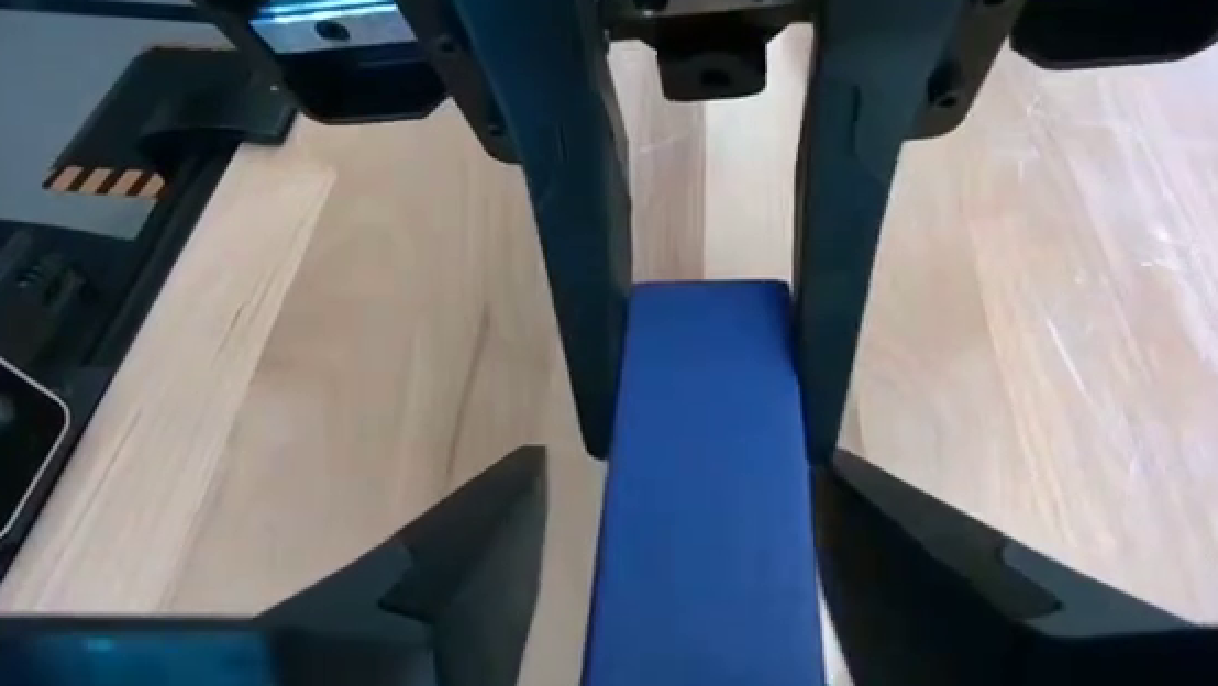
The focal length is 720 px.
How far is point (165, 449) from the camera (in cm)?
20.6
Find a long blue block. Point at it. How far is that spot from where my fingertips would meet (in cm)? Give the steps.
Where the fingertips would meet: pixel (676, 470), depth ~ 10.9 cm
Long blue block: pixel (704, 660), depth ~ 6.7 cm
Ahead = object depth - fingertip depth = 6.7 - 10.9 = -4.2 cm
Right of the fingertips ~ -0.1 cm
Down from the fingertips ~ 1.1 cm
Distance = sqrt(ahead**2 + right**2 + down**2) = sqrt((-4.2)**2 + (-0.1)**2 + 1.1**2) = 4.3 cm
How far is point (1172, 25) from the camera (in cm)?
12.8
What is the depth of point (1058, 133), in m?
0.282
